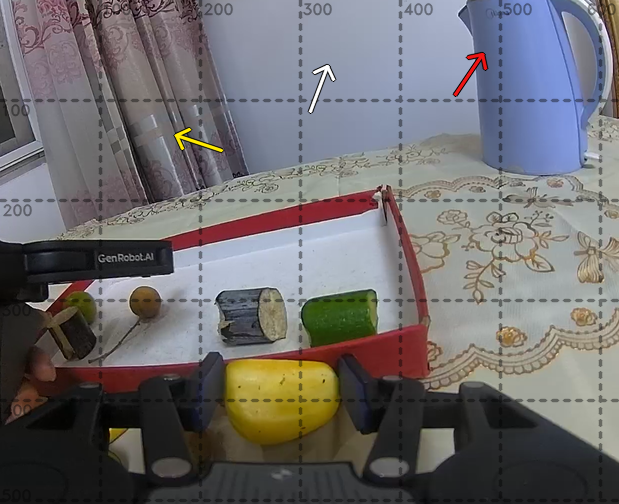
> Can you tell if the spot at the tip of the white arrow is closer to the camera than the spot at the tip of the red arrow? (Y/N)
N
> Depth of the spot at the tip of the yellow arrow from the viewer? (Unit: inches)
~40.7 inches
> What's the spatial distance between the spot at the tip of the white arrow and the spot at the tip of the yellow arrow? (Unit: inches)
~20.2 inches
